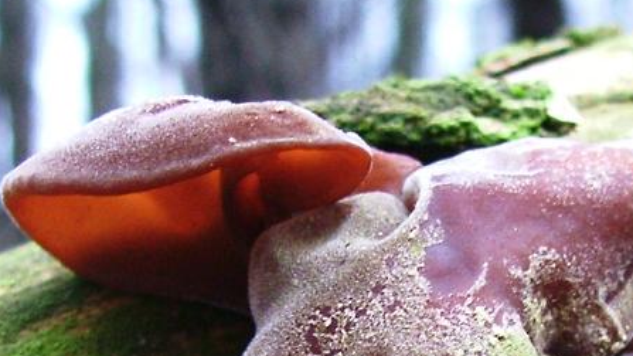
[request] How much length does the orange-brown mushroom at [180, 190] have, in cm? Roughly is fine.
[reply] Maybe 5 cm.
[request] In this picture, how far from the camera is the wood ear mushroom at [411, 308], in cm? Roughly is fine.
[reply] The depth is 19 cm.
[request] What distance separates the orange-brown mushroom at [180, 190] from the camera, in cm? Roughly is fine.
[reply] The camera is 22 cm from the orange-brown mushroom at [180, 190].
